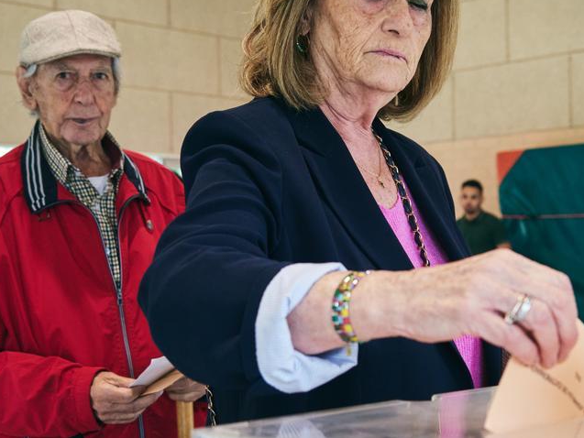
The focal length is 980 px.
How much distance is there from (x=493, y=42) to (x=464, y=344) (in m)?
7.50

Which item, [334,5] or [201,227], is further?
[334,5]

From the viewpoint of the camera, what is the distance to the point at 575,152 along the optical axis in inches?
295

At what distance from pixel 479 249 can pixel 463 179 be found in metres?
0.97

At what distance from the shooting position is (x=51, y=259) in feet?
7.58

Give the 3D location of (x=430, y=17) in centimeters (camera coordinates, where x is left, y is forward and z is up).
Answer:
(-21, 150, 31)

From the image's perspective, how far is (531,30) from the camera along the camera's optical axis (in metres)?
8.16

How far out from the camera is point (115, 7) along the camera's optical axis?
28.5 ft

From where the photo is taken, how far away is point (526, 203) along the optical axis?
7.87 metres

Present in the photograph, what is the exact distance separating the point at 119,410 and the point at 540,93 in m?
6.63

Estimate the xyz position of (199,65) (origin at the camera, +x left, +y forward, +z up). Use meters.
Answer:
(0.85, 9.29, 1.43)

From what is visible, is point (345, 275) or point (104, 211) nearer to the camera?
point (345, 275)

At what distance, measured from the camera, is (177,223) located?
1049 mm

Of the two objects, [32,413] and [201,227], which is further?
[32,413]

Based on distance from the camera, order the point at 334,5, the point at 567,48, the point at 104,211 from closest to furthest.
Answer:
the point at 334,5, the point at 104,211, the point at 567,48

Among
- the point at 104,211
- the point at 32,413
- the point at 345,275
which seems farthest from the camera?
the point at 104,211

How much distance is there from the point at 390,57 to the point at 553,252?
6571mm

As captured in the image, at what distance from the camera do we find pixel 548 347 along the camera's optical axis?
0.81 m

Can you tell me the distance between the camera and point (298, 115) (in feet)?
4.44

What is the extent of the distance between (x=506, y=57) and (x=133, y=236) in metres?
6.46

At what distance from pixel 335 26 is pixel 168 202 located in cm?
129

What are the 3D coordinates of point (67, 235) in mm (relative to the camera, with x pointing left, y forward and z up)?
(526, 2371, -39)

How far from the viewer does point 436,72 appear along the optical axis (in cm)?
173
